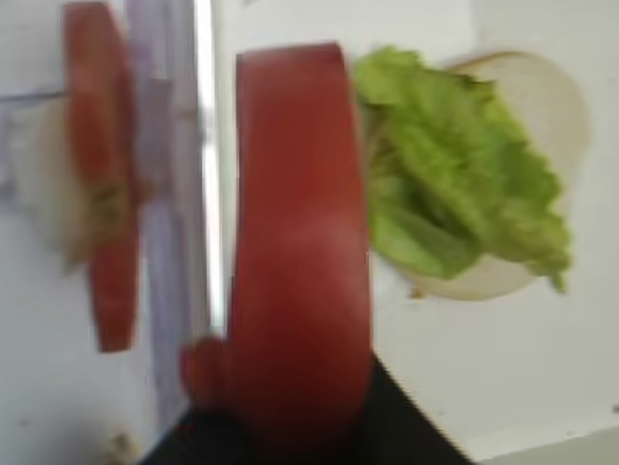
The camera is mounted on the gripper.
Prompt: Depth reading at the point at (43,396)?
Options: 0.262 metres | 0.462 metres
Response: 0.262 metres

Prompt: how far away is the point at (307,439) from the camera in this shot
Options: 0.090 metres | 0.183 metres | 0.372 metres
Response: 0.090 metres

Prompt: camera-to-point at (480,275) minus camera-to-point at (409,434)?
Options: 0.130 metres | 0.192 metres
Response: 0.192 metres

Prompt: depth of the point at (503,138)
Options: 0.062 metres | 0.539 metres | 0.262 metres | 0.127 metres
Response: 0.262 metres

